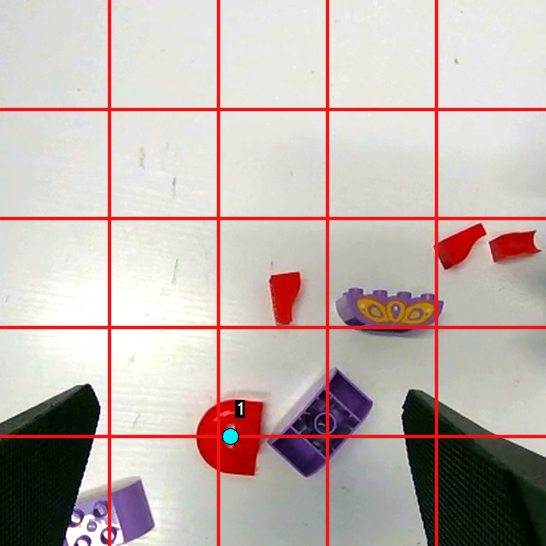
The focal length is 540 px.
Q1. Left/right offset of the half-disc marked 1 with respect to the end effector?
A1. left: 0.8 inches

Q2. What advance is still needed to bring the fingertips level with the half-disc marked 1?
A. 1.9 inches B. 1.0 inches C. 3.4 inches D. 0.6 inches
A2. C. 3.4 inches

